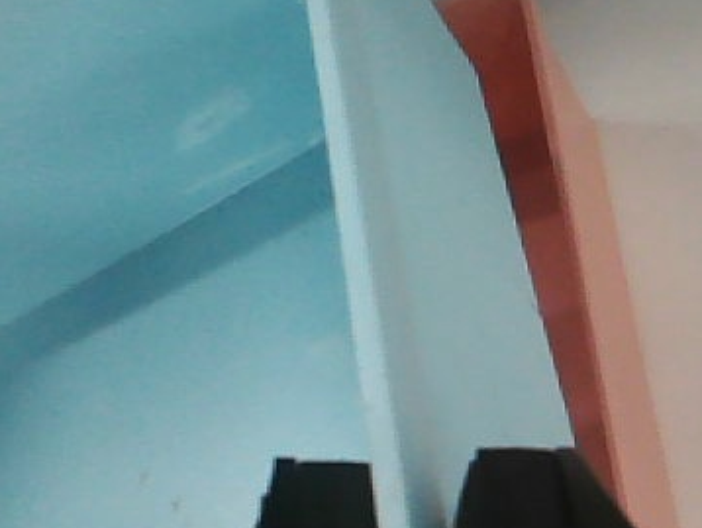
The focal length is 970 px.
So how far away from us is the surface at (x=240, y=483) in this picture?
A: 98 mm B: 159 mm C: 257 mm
C
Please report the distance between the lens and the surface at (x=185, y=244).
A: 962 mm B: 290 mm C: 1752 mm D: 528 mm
B
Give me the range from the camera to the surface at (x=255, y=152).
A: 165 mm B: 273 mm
B
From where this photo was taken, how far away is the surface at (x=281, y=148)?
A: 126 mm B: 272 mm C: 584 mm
B
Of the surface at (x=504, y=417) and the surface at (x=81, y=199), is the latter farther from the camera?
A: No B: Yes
B
